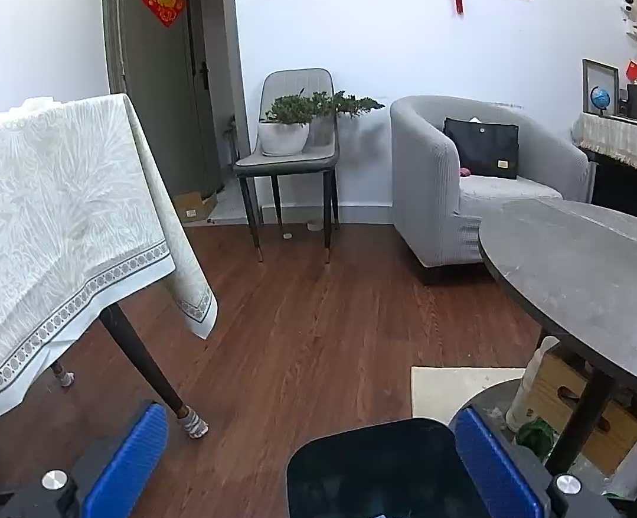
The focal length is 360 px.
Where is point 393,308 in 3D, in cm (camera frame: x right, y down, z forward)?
(24.9, 16.1, 117.9)

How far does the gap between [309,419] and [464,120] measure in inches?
52.22

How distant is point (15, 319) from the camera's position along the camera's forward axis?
0.278 metres

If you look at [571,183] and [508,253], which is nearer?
[508,253]

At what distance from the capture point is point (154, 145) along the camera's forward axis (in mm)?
2191

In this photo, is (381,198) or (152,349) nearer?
(152,349)

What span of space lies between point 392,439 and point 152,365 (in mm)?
471

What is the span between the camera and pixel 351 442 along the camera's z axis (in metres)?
0.425

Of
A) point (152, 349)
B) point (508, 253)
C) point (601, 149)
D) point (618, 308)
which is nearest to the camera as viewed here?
point (618, 308)

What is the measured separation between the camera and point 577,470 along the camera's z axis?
32.5cm

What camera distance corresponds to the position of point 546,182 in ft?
3.993

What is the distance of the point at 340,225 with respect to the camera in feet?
6.273

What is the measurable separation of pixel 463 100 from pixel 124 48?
6.521 feet

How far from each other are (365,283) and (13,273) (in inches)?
46.15

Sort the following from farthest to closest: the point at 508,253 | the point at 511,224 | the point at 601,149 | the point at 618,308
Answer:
the point at 601,149, the point at 511,224, the point at 508,253, the point at 618,308

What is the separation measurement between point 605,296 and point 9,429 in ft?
4.440

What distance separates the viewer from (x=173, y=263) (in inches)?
21.03

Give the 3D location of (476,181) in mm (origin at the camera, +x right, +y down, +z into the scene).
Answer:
(582, -298, 1235)

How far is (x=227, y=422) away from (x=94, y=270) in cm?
53.0

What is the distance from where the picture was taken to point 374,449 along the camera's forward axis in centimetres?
44.3

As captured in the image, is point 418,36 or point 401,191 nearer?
point 401,191

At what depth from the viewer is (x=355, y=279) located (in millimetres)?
1368

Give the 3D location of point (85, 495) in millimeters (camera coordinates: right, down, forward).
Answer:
(-54, 53, 57)
